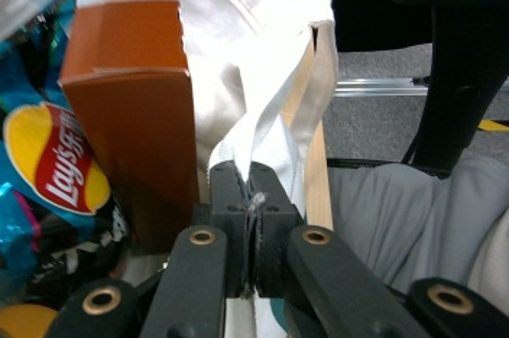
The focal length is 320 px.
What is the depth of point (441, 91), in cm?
40.1
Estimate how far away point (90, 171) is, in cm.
14.9
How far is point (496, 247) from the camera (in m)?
0.234
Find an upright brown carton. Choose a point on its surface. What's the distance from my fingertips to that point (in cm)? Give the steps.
Where the fingertips would meet: at (240, 185), depth ≈ 11.4 cm
Upright brown carton: at (132, 114), depth ≈ 12.9 cm
Ahead = object depth − fingertip depth = 12.9 − 11.4 = 1.5 cm
Right of the fingertips ≈ -4.3 cm
Down from the fingertips ≈ -2.8 cm
Total distance = √(ahead² + right² + down²) = √(1.5² + (-4.3)² + (-2.8)²) = 5.3 cm
